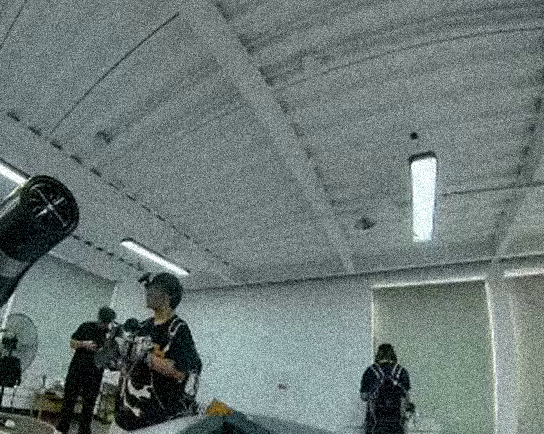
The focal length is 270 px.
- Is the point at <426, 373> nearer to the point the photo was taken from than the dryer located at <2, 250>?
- no
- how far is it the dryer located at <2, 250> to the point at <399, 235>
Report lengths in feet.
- roughly 11.8 feet
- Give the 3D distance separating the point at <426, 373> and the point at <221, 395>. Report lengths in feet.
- roughly 9.9 feet
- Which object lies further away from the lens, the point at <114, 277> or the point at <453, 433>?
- the point at <114, 277>
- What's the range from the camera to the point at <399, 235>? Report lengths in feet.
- roughly 10.7 feet
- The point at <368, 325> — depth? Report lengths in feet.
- roughly 11.4 feet
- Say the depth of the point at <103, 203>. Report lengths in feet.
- roughly 9.2 feet
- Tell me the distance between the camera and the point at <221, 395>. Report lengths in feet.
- roughly 11.8 feet
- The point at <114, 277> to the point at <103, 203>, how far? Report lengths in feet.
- roughly 7.2 feet
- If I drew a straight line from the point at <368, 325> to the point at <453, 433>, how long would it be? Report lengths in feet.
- roughly 5.8 feet
